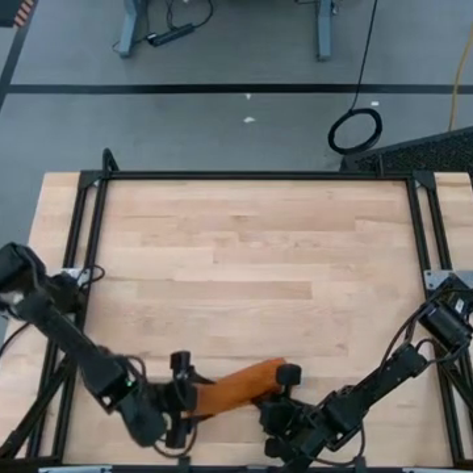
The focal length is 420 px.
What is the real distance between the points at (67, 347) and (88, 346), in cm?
3.3
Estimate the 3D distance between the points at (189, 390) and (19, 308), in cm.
32.1
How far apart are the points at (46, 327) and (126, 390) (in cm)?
17.4
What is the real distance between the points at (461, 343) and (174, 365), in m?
0.529
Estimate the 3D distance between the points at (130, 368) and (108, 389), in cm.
4.9
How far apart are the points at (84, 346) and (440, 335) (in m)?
0.584
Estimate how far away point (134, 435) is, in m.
0.679
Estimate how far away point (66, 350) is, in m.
0.680
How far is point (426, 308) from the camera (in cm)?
69.6
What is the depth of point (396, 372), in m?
0.685
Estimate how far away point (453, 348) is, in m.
0.682
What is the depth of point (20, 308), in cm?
63.6
